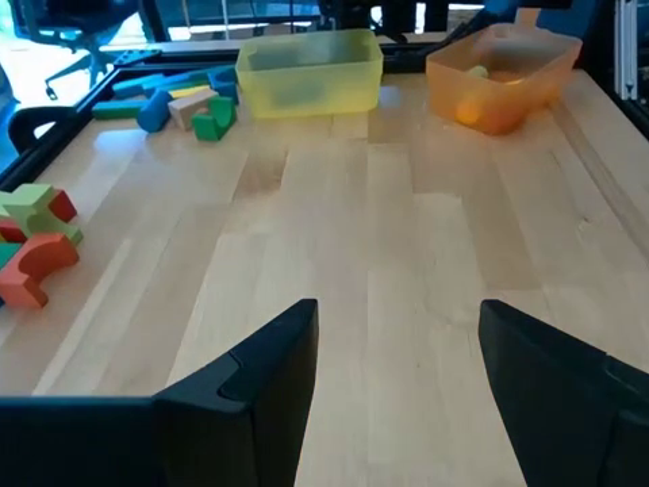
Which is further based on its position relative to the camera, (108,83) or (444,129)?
(108,83)

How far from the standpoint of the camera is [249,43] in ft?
2.061

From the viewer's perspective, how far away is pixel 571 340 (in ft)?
0.259

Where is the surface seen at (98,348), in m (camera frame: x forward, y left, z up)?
(0.337, 0.169, -0.079)

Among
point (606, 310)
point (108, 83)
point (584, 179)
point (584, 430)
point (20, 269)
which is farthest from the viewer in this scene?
point (108, 83)

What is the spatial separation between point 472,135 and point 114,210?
1.338 ft

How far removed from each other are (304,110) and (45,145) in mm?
317

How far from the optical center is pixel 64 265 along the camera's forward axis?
0.405 m

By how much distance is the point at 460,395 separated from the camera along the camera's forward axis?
0.282 m

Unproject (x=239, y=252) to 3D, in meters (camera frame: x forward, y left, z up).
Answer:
(0.401, 0.076, -0.008)

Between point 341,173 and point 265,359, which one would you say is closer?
point 265,359

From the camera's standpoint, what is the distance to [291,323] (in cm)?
8.9

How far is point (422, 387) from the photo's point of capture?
0.950ft

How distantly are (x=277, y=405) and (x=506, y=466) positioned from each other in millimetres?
236

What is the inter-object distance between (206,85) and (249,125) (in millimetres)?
114

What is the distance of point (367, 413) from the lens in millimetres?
280

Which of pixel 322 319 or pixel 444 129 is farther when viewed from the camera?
pixel 444 129

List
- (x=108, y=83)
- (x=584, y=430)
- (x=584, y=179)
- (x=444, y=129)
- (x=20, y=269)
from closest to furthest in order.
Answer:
1. (x=584, y=430)
2. (x=20, y=269)
3. (x=584, y=179)
4. (x=444, y=129)
5. (x=108, y=83)

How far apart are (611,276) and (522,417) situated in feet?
1.072

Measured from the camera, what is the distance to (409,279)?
0.360 m

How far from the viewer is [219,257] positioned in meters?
0.397

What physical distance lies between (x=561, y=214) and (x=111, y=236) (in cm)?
43.1

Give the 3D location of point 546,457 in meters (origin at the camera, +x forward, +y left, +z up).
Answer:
(0.073, -0.039, -0.037)
